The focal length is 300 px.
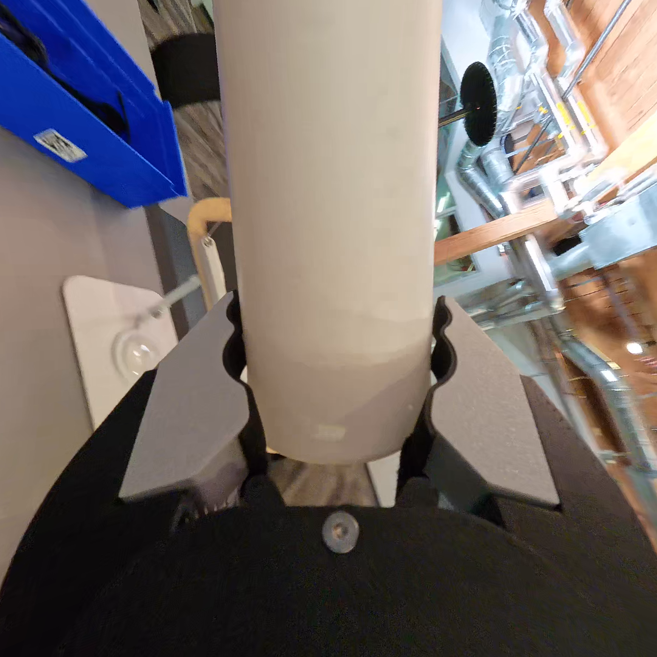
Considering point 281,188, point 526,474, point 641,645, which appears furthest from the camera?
point 281,188

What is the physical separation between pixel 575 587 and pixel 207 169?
316.3cm

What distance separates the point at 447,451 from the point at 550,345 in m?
4.605

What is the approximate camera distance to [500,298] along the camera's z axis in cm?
368.5

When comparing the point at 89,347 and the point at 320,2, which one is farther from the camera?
the point at 89,347

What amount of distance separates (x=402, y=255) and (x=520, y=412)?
52 mm

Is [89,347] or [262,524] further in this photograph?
[89,347]

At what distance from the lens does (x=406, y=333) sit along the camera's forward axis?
0.312ft

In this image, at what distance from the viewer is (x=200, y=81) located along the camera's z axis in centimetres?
103.9

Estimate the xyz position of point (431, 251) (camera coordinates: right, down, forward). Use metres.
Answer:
(0.034, -0.025, 0.098)

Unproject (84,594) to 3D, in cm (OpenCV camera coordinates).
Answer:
(-3.6, 4.0, 4.8)

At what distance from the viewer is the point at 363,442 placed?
9.7 cm

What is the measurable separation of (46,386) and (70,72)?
494 mm

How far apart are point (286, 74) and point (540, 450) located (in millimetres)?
106

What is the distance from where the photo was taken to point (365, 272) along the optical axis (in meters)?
0.085

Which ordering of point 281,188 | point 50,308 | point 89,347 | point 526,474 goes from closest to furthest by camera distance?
point 526,474 → point 281,188 → point 50,308 → point 89,347

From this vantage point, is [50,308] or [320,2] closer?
[320,2]

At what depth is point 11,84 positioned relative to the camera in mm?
323

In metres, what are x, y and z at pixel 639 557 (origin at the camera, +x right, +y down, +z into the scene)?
(0.052, 0.038, 0.049)

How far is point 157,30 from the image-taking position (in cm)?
259.8

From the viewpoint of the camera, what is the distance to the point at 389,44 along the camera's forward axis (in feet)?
0.240

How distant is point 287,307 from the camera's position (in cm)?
9.0
